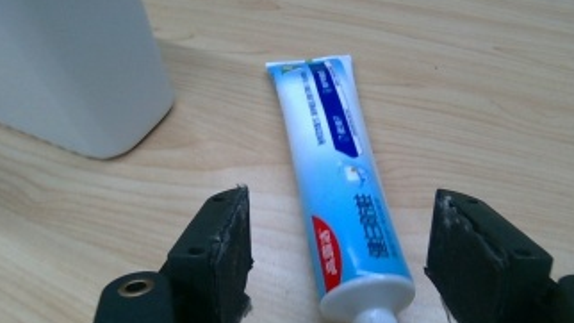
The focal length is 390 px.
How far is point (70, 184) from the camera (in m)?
0.215
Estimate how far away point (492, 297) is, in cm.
7.6
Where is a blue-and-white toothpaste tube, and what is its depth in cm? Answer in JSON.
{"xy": [366, 289], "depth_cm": 13.9}
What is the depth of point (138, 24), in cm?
19.3
